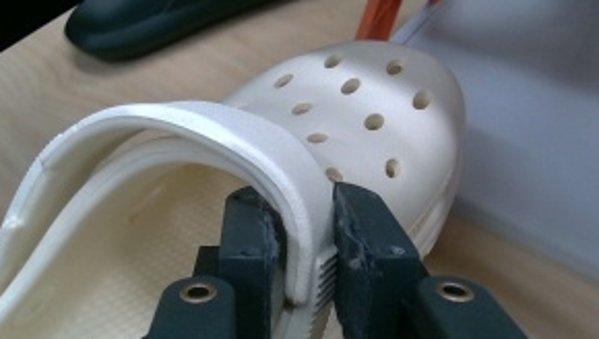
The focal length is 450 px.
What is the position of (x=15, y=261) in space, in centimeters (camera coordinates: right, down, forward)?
(-9.7, 3.1, 14.4)

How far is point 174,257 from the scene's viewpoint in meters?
0.161

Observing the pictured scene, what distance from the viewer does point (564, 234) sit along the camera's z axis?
0.682 feet

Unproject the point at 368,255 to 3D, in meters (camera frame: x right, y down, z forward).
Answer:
(0.012, 0.015, 0.077)

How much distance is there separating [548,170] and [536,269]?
52mm

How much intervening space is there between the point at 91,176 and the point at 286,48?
0.217 metres

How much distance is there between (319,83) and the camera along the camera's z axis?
6.64 inches

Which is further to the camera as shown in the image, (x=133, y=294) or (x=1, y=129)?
(x=1, y=129)

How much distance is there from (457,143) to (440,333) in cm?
11.9

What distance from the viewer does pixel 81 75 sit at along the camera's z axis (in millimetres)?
334

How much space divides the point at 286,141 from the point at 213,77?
0.221 m

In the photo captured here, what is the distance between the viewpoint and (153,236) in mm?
159

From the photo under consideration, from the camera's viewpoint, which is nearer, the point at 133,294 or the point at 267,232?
the point at 267,232

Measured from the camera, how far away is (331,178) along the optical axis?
0.442ft

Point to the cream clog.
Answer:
(271, 187)

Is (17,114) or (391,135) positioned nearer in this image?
(391,135)

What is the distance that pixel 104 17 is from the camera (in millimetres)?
326

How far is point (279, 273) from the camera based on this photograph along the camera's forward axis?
91 millimetres
